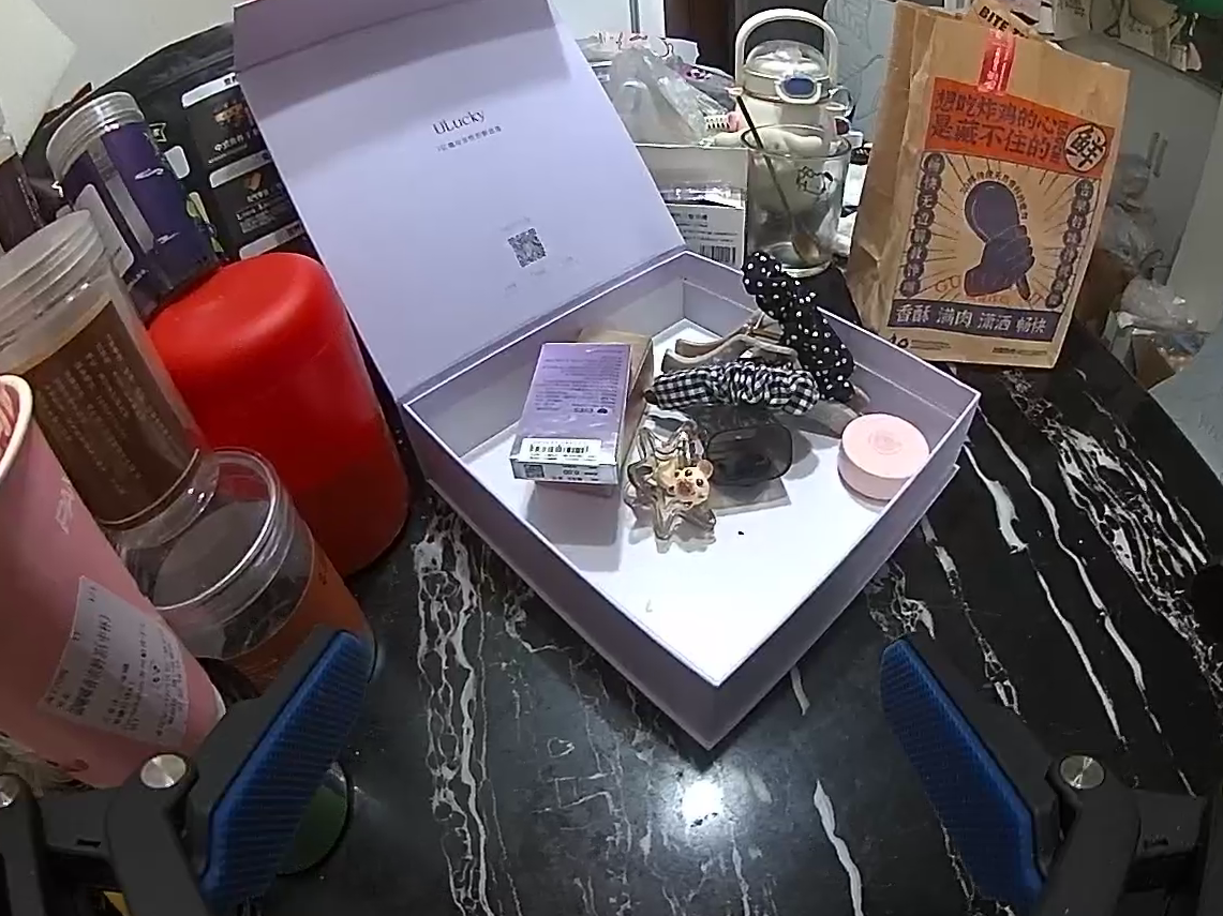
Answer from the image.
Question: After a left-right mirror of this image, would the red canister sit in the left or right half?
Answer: right

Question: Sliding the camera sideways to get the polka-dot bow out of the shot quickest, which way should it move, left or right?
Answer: left

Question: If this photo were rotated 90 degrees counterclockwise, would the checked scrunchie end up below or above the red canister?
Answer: above

